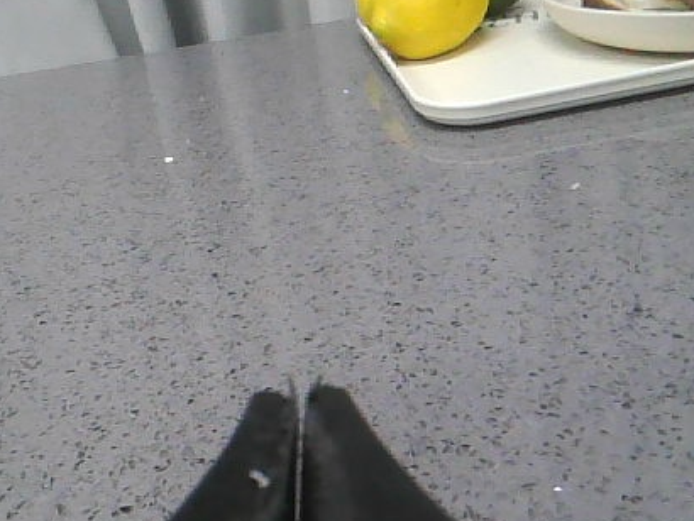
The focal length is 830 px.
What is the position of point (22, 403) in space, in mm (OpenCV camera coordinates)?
(-102, 45, 257)

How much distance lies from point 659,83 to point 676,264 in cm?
17.1

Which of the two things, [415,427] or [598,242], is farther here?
[598,242]

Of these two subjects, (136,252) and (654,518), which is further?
(136,252)

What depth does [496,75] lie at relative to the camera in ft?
1.570

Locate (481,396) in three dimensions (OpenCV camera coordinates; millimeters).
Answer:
(37, 37, 230)

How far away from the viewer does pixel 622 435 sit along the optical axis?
211 mm

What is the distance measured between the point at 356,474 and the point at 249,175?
323 millimetres

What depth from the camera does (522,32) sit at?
55.0cm

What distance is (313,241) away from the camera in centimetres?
32.7

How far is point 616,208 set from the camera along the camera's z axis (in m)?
0.312

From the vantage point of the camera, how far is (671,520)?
18.8 cm

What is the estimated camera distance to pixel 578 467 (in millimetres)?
204

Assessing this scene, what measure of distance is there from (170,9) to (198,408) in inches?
20.98

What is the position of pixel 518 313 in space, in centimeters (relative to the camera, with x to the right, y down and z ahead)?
(5.3, 1.6, 26.1)

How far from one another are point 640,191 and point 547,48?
217 mm

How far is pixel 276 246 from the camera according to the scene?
1.082ft

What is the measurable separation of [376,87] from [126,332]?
264 millimetres

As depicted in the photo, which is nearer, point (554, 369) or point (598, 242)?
point (554, 369)

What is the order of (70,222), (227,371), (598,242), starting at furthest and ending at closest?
(70,222) → (598,242) → (227,371)

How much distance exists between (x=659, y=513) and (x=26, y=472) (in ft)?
0.533

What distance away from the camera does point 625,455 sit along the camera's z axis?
206 millimetres

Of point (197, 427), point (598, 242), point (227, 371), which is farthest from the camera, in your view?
point (598, 242)
